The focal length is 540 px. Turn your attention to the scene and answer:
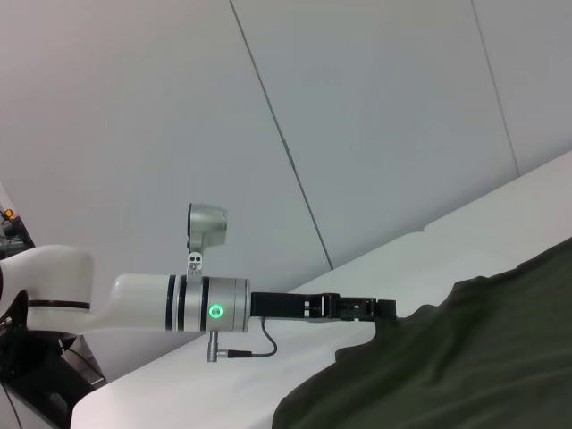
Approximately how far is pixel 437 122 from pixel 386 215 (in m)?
0.182

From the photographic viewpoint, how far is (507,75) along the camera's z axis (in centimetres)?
96.1

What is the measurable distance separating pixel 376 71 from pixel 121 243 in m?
0.487

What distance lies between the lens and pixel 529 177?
962mm

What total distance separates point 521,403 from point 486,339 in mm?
100

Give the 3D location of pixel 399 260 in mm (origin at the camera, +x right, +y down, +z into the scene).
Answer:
(169, 68, 845)

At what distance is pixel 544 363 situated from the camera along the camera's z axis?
0.476m

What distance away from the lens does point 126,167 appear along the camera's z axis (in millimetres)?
800

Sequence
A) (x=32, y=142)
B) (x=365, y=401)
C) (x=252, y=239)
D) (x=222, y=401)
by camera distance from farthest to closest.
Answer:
1. (x=252, y=239)
2. (x=32, y=142)
3. (x=222, y=401)
4. (x=365, y=401)

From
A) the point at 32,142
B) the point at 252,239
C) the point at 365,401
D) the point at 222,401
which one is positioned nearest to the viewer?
the point at 365,401

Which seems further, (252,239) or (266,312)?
(252,239)

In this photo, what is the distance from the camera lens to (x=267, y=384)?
641 millimetres

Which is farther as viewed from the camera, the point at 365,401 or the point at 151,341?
the point at 151,341

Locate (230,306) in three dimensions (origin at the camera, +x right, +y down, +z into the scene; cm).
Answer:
(-6.1, 9.0, 54.9)

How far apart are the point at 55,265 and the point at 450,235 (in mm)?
583

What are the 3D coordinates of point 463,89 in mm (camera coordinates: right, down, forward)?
(297, -220, 941)

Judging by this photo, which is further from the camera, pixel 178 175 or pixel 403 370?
pixel 178 175

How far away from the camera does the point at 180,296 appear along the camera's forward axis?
540 millimetres

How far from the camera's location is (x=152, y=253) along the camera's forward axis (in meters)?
0.841

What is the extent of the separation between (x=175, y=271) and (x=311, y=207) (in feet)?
0.799

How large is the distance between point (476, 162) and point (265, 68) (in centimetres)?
42.5

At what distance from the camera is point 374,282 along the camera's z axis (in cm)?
80.4

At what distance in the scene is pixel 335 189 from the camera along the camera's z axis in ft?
2.984
